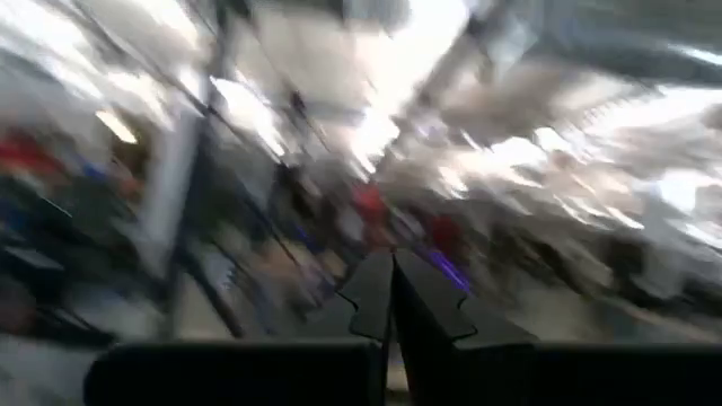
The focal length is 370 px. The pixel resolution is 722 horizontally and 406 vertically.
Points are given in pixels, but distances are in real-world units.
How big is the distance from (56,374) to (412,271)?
78.8 centimetres

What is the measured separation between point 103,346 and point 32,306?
20.3 centimetres

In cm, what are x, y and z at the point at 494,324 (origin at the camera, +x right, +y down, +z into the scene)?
(2.4, 2.2, 6.5)

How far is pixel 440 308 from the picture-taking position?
0.231 ft

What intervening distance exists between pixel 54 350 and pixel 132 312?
0.136 meters

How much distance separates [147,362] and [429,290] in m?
0.057

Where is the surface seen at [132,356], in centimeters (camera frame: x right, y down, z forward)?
(-2.1, 1.4, 3.3)

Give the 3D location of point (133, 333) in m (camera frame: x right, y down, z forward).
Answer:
(-0.466, 0.270, 0.750)

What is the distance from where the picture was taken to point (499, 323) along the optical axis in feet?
0.209

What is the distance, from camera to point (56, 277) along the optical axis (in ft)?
2.592

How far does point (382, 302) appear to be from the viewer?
7.2 centimetres

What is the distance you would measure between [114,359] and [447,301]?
0.056 meters

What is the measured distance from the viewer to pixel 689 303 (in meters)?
2.833

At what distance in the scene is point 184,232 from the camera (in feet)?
2.723

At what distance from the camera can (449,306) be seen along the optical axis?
2.78 inches

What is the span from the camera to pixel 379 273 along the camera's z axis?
8.6 centimetres

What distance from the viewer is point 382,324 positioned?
0.064 m
